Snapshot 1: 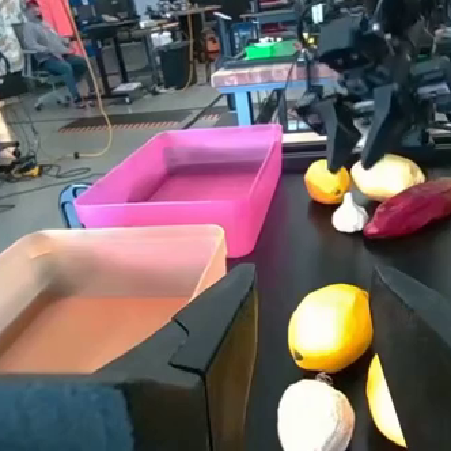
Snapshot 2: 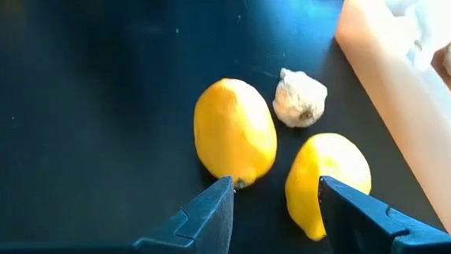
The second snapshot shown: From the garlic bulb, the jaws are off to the left as seen in the photo.
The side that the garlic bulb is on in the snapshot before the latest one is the right.
